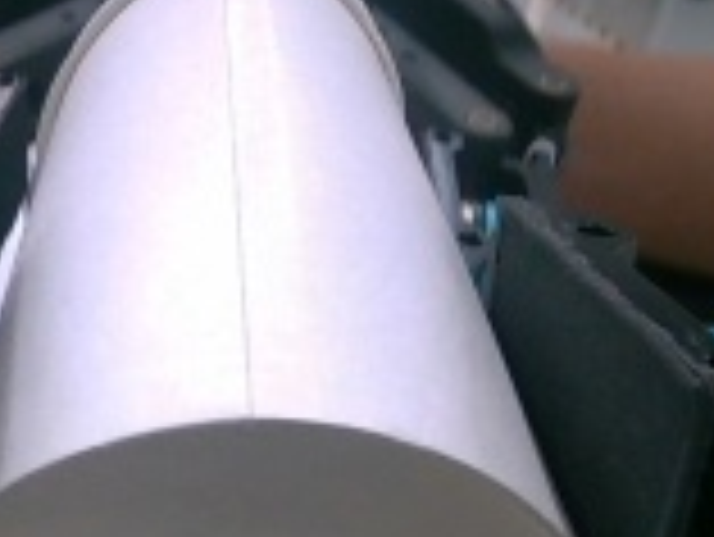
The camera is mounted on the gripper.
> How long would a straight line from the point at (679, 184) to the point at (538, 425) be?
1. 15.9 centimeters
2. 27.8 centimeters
2
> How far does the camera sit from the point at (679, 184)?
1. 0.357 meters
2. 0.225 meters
1
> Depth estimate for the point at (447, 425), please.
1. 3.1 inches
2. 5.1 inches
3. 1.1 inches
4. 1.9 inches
1
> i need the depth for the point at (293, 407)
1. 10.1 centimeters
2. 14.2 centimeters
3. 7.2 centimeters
3
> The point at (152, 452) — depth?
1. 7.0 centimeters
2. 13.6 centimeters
1
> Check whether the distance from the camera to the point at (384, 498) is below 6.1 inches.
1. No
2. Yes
2
